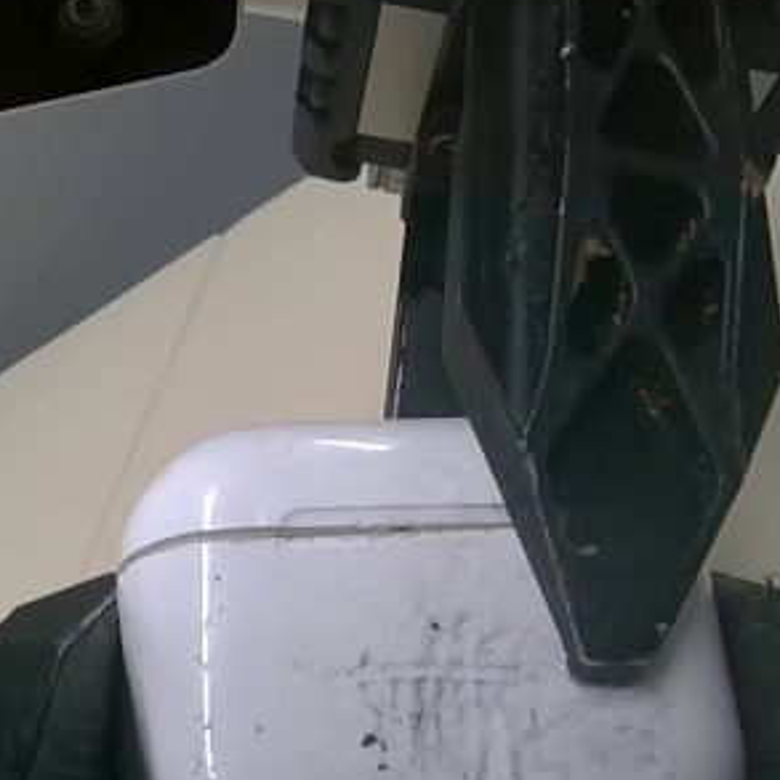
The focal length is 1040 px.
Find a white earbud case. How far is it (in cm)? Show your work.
Position in the image: (427, 674)
Endpoints: (132, 692), (728, 670)
Size in the image = sqrt((728 - 132)**2 + (692 - 670)**2) = 596 px
Actual size ~ 4.9 cm
Distance from the camera = focal length * actual size / size in the image = 1040 * 4.9 / 596 = 8.6 cm
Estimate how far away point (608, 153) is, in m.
0.08
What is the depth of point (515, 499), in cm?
8.3
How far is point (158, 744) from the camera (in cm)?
8.1
